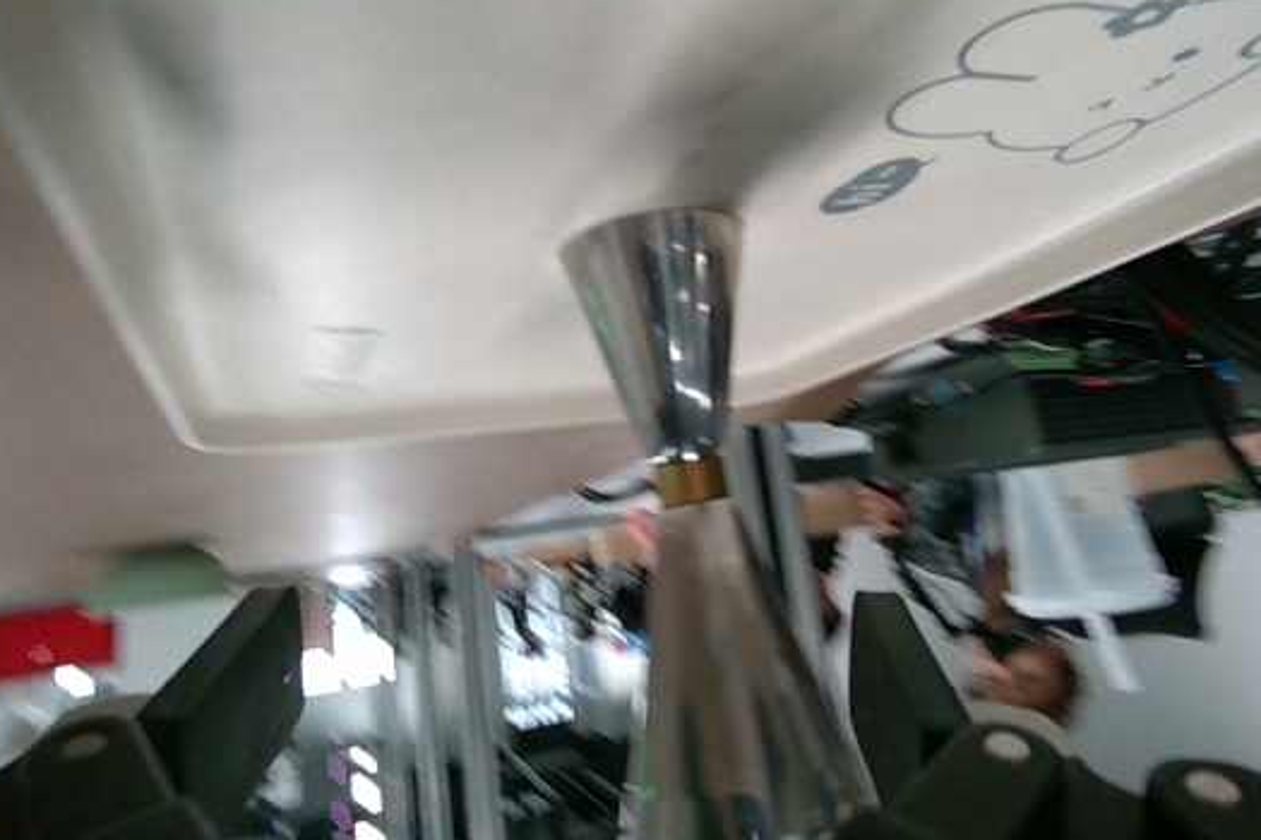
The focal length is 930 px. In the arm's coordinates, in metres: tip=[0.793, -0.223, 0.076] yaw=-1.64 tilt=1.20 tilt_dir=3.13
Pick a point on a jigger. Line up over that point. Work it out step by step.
Jigger: pixel (688, 526)
Where the gripper would land: (520, 235)
Error right in the picture: about 0.024 m
Error up in the picture: about -0.011 m
Picture right, in the arm's axes = (cos(yaw), sin(yaw)) = (cos(-1.64), sin(-1.64)) = (-0.069, -0.998)
Picture up, in the arm's axes = (-sin(yaw), cos(yaw)) = (0.998, -0.069)
Move = error right * picture right + error up * picture up = 0.024 * (-0.069, -0.998) + (-0.011) * (0.998, -0.069) = (-0.013, -0.023) m
Goal = tip + move = (0.793, -0.223) + (-0.013, -0.023) = (0.780, -0.246) m
Length of the move = sqrt((-0.013)^2 + (-0.023)^2) = 0.026 m
Already lined up (within 0.02 m)? 0.026 >= 0.02, so no
